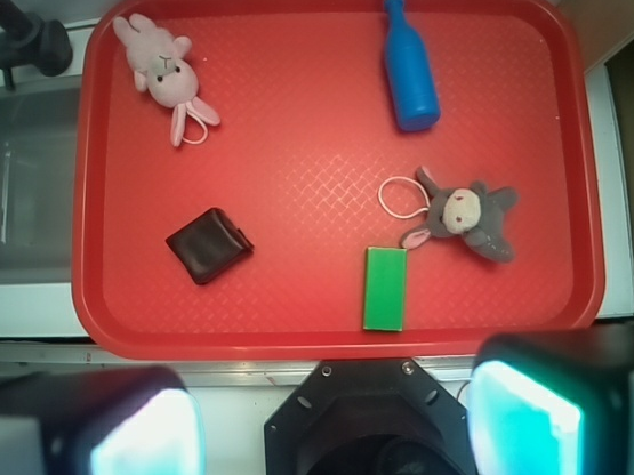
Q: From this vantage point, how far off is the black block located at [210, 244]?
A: 27.1 cm.
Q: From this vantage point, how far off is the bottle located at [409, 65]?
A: 27.7 cm.
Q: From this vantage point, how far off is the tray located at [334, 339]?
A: 27.8 cm.
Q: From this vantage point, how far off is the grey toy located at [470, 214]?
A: 26.3 cm.
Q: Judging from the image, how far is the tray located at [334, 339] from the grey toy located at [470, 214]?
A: 13.3 cm.
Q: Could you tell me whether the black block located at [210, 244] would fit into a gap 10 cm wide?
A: Yep.
